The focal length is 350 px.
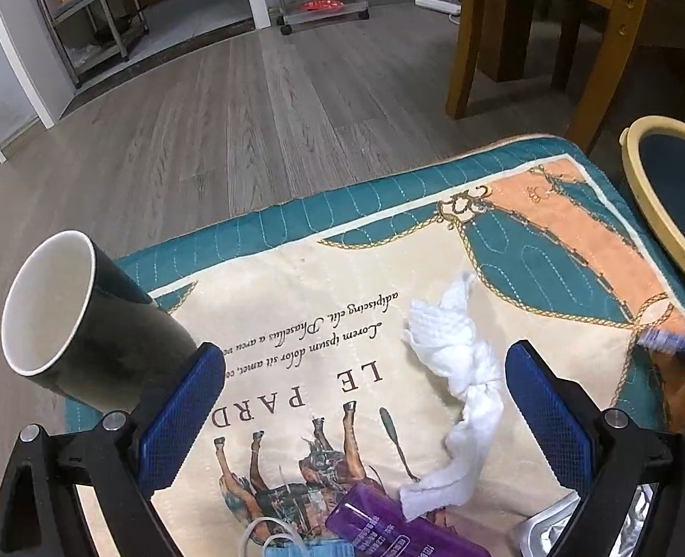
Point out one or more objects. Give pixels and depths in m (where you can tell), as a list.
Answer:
- black cup (84,317): 0.119 m
- silvery foil tray (552,540)
- twisted white tissue (461,380): 0.178 m
- purple bottle (410,546): 0.132 m

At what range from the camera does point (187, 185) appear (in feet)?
2.22

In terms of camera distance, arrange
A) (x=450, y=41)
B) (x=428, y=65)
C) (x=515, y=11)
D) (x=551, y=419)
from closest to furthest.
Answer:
(x=551, y=419) → (x=515, y=11) → (x=428, y=65) → (x=450, y=41)

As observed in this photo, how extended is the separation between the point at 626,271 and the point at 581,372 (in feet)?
0.31

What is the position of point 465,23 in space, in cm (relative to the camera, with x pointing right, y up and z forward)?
(22.6, 47.7, 50.5)

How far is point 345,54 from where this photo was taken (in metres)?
0.91

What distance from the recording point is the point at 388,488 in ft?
0.56

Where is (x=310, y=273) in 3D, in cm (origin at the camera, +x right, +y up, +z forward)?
(-2.2, 0.3, 24.5)

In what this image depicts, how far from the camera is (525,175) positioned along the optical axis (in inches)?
10.26

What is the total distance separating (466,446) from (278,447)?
0.350ft

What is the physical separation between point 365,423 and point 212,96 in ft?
3.28

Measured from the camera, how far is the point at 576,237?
227 millimetres

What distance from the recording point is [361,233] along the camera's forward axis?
0.26 meters

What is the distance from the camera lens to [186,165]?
2.349 ft

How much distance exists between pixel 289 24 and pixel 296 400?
133.7 cm

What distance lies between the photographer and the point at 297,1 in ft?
3.52

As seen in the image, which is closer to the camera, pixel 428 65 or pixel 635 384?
pixel 635 384

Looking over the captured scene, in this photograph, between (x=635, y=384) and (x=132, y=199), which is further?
(x=132, y=199)
